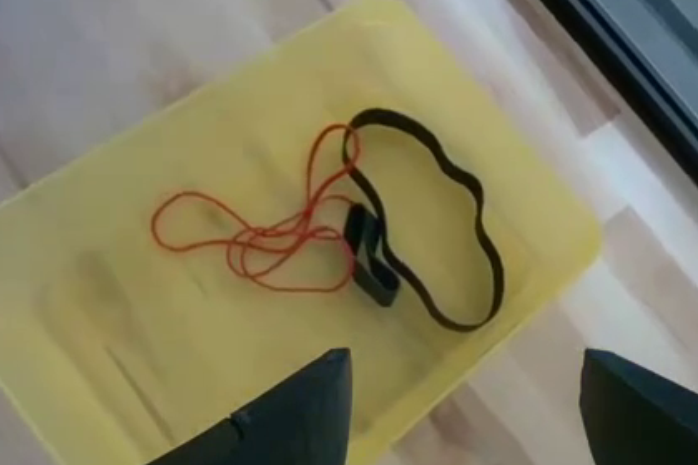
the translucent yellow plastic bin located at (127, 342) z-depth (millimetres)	282
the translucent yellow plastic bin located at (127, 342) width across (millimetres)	322
